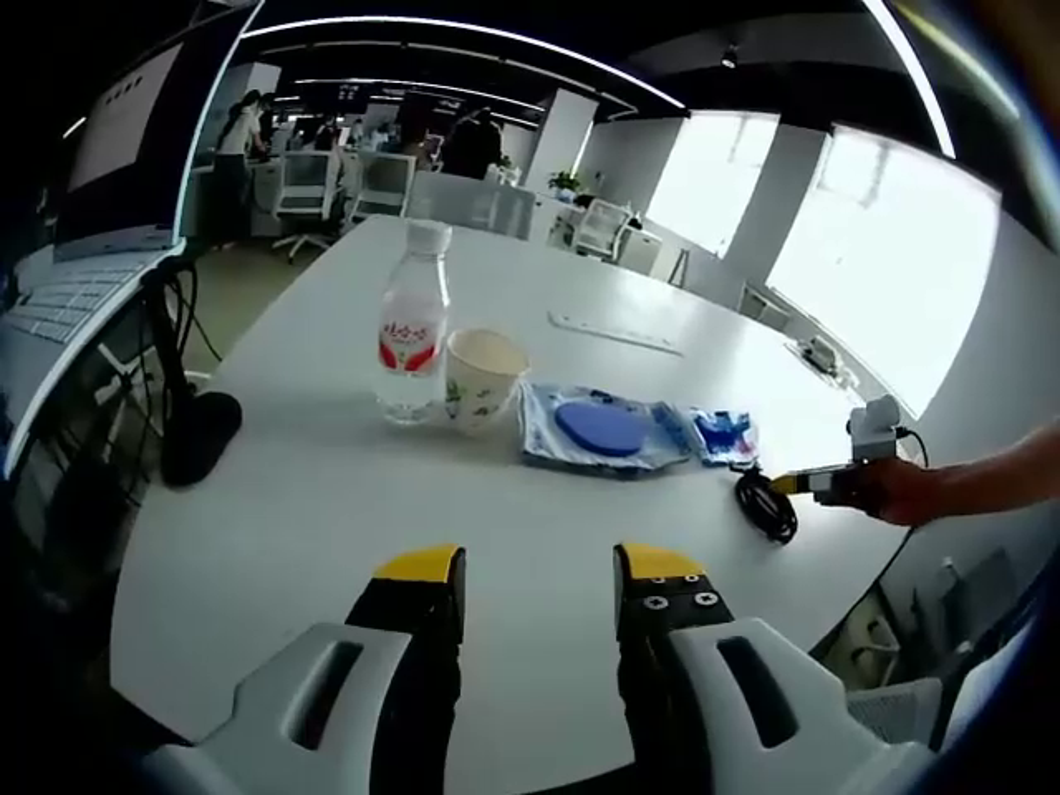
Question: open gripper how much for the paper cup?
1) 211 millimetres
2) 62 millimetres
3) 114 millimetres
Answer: 2

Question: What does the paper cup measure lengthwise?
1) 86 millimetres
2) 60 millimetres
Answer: 1

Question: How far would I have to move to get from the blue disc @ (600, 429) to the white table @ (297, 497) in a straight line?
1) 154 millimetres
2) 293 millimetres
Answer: 2

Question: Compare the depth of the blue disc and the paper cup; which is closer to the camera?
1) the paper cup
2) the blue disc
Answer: 1

